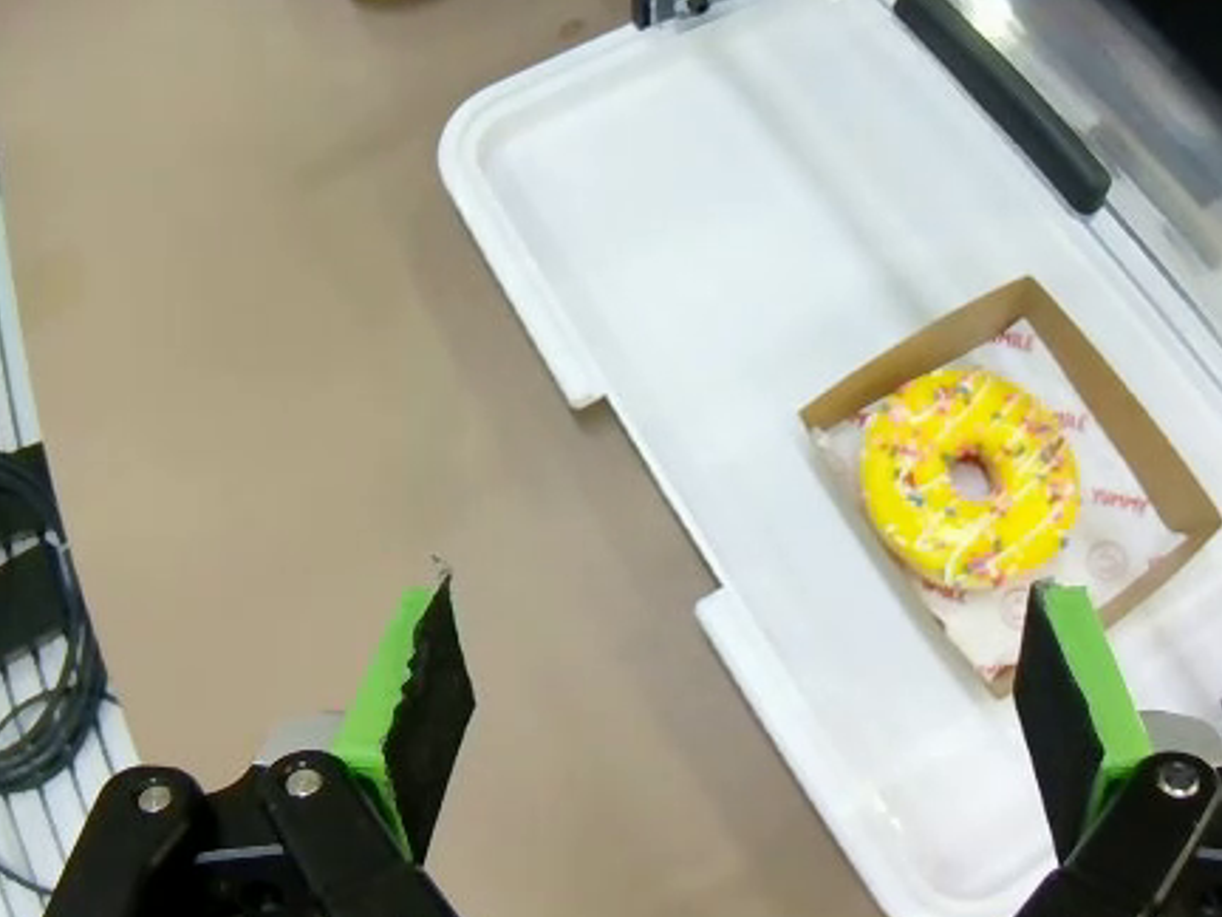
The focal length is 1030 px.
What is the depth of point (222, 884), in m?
0.086
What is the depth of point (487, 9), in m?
0.568
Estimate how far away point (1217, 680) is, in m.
0.388
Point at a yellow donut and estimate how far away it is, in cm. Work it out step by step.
Position in the image: (949, 417)
Opposite edges: (921, 377), (1013, 574)
Size in the image = √((1013 − 921)² + (574 − 377)²) = 217 px
Physical size ≈ 9.0 cm
Depth = focal length × physical size ÷ size in the image = 1030 × 9.0 ÷ 217 = 42.7 cm
